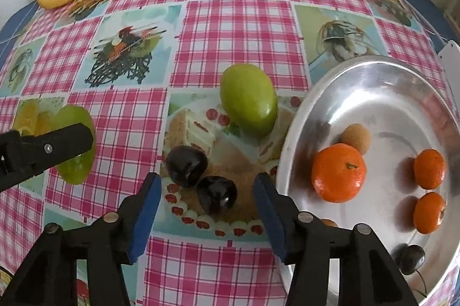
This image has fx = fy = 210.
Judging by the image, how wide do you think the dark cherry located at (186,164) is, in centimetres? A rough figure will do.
3 cm
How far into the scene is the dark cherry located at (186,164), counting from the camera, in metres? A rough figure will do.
0.13 m
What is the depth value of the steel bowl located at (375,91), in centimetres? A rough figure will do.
14 cm
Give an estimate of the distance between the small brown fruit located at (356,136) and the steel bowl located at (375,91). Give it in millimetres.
63 mm
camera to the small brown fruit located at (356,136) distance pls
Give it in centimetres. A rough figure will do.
12 cm
